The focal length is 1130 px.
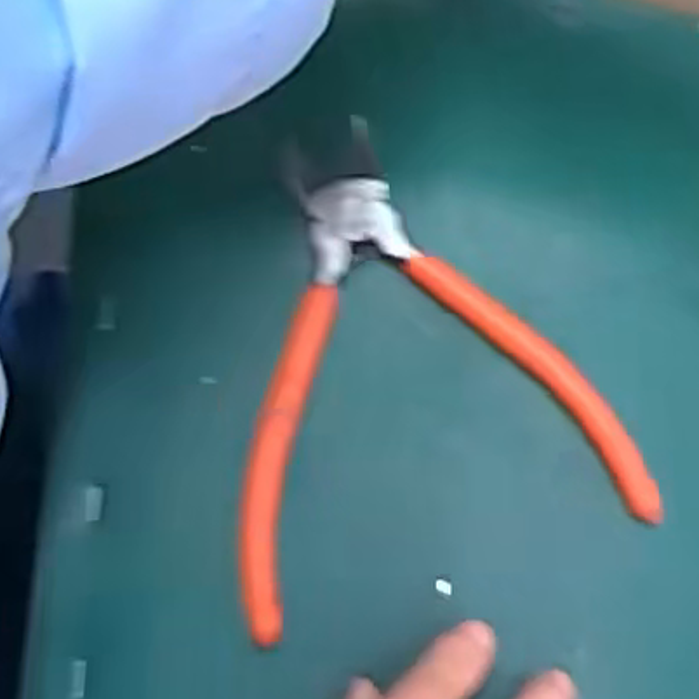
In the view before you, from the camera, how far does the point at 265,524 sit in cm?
32.9

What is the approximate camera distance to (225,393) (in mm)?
344

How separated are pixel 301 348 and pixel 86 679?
113 millimetres

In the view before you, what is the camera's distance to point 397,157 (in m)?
0.347

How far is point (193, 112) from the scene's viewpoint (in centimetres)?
26.4

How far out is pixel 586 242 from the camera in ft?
1.133

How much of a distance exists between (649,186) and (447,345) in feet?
0.270

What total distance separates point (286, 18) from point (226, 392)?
129 mm

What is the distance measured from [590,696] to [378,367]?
0.376 ft

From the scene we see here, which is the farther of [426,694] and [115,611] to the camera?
[115,611]

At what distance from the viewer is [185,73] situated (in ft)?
0.810

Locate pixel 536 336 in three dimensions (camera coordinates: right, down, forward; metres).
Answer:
(0.056, -0.004, 0.332)

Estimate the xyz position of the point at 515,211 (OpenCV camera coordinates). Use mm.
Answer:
(52, -43, 348)

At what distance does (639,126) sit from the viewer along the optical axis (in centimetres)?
35.2

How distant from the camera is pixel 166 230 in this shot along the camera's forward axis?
0.353m

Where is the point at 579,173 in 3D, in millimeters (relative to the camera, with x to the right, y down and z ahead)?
(73, -56, 352)

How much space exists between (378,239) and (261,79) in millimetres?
86

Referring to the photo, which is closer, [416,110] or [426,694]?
[426,694]

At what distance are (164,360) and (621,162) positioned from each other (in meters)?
0.155

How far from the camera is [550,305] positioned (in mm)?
340
